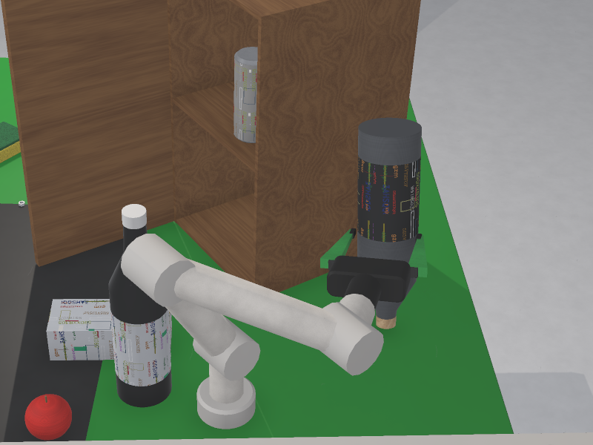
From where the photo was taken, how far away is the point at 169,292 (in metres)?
1.16

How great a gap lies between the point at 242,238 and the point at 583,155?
2175 mm

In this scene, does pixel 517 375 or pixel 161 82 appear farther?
pixel 517 375

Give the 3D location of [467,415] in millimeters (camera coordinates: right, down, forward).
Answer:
(236, 266, 1416)

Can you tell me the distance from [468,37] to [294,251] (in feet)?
9.67

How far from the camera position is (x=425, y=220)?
70.61 inches

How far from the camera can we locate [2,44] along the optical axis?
408.0 centimetres

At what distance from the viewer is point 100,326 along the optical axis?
1446mm

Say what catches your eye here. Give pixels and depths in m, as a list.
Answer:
- bottle (388,196): 1.418 m

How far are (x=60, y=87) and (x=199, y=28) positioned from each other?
236 mm

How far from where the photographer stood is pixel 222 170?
1755mm

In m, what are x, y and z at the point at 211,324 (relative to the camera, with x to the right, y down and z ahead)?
(-0.104, 0.125, 1.257)

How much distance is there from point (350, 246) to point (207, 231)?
0.25m

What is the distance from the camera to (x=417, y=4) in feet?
4.82

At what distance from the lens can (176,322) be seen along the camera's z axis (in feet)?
5.08

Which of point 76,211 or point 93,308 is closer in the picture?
point 93,308

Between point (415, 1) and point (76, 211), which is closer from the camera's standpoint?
point (415, 1)

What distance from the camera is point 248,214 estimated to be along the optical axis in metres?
1.77
